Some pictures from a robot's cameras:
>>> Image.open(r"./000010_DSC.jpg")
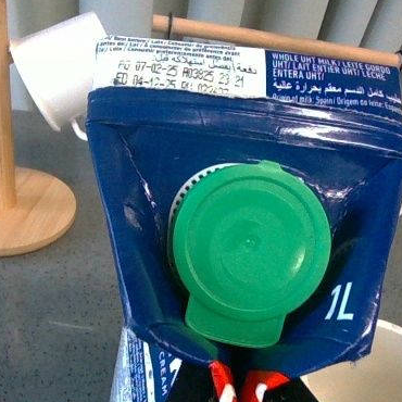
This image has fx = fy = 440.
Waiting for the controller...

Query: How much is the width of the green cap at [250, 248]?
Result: ~29mm
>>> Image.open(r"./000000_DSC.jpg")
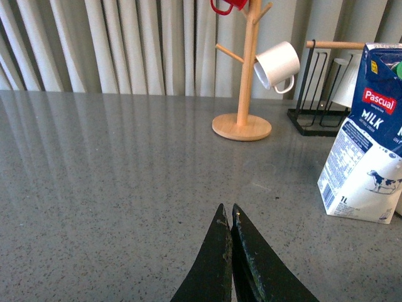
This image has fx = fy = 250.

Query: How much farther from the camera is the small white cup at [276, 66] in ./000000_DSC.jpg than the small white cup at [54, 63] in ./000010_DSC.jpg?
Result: 155mm
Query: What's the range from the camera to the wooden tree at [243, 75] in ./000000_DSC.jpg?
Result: ~482mm
